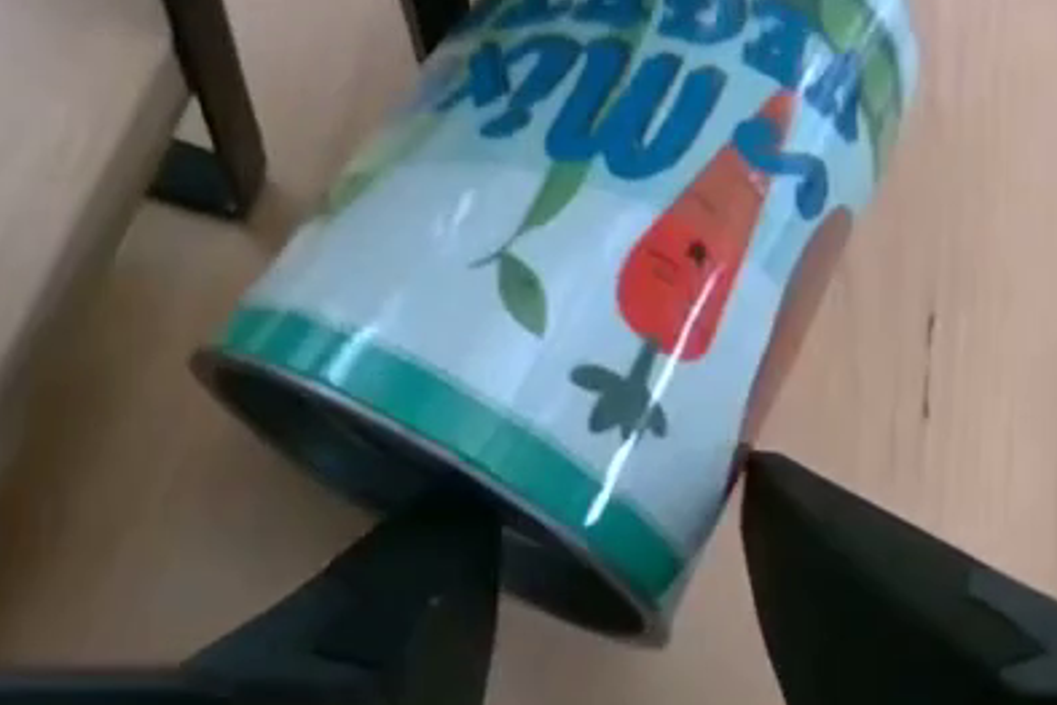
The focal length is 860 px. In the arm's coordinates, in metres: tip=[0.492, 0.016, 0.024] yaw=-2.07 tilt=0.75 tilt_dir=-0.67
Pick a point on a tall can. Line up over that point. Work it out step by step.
Tall can: pixel (505, 325)
Spot straight below the gripper: (624, 506)
Gap right in the image: about -0.019 m
Gap up in the image: about 0.010 m
Image right, in the arm's axes = (cos(yaw), sin(yaw)) = (cos(-2.07), sin(-2.07)) = (-0.479, -0.878)
Image up, in the arm's axes = (-sin(yaw), cos(yaw)) = (0.878, -0.479)
Move = gap right * image right + gap up * image up = -0.019 * (-0.479, -0.878) + 0.010 * (0.878, -0.479) = (0.018, 0.012) m
Target = tip + move = (0.492, 0.016) + (0.018, 0.012) = (0.510, 0.028) m
Distance to move = sqrt(0.018^2 + 0.012^2) = 0.022 m
Lined up before moving (within 0.02 m)? 0.022 >= 0.02, so no
